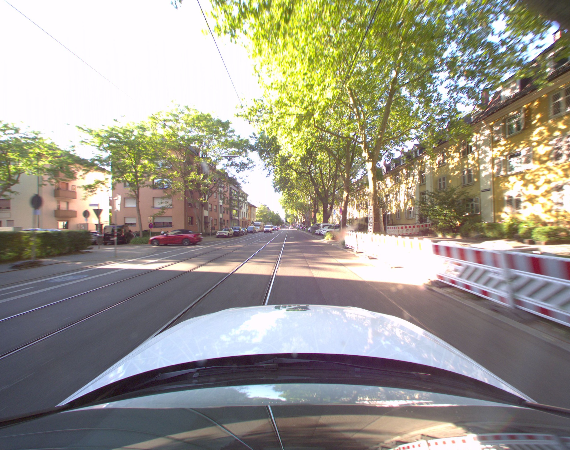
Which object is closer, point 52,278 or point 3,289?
point 3,289

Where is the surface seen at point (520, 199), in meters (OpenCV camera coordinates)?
(17.29, -1.76, 15.94)

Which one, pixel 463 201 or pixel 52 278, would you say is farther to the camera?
pixel 463 201

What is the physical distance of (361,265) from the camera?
26.9 ft

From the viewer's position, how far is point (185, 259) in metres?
10.1

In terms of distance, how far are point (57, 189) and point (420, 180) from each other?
1984 inches

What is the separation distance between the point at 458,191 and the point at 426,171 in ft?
18.8

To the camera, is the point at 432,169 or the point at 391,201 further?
the point at 391,201

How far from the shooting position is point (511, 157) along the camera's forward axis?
1834 centimetres

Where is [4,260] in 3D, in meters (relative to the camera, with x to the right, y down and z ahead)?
(-12.83, 1.63, 9.61)

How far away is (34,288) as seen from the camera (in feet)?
19.1

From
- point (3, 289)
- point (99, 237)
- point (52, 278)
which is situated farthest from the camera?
point (99, 237)

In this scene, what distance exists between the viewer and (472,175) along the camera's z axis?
20.4 metres

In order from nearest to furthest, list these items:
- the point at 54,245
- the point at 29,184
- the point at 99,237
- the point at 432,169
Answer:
the point at 54,245 → the point at 99,237 → the point at 432,169 → the point at 29,184

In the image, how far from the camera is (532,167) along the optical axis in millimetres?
14965

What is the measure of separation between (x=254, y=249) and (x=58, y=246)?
1060 centimetres

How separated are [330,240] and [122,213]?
3078 centimetres

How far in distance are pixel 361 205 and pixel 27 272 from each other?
2068 inches

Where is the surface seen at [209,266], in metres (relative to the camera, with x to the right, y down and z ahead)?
(-3.09, 1.63, 8.33)

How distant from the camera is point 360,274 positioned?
662cm

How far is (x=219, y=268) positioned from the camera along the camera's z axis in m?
7.77

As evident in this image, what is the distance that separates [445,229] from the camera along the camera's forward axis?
19045mm

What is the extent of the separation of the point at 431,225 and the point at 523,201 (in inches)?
283
